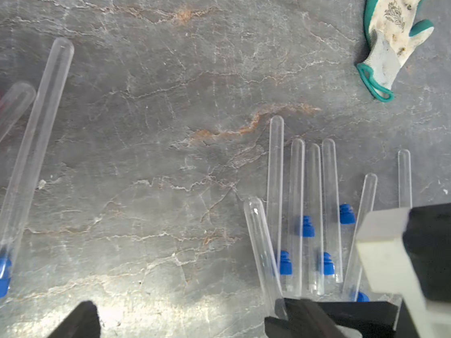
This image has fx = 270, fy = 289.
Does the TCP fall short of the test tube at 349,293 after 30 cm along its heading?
no

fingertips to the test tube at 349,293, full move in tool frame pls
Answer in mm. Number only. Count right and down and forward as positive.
+189, +186, +160

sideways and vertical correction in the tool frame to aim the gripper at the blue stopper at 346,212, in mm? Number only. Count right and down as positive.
+179, +99

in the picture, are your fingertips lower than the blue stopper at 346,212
yes

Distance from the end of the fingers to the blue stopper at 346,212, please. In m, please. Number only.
0.280

